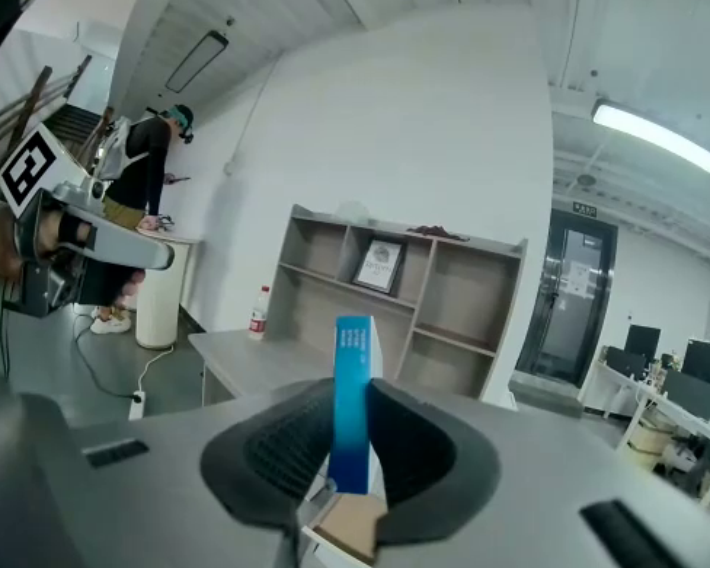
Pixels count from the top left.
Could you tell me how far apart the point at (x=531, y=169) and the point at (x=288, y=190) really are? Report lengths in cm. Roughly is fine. 111 cm
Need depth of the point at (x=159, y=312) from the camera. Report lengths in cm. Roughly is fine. 110 cm
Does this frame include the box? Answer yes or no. Yes
